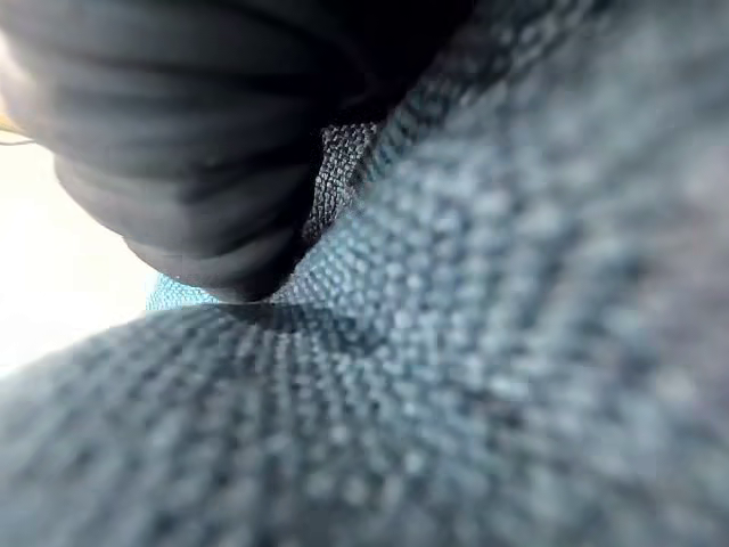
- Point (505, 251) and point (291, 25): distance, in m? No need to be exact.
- Approx. 0.04 m
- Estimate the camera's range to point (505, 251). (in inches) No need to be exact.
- Approx. 1 in
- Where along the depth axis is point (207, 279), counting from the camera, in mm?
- Approx. 74 mm
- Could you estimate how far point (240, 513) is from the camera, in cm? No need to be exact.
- Approx. 2 cm
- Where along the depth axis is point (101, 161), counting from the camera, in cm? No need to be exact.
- Approx. 5 cm
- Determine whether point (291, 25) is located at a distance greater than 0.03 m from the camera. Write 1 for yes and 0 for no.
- 1
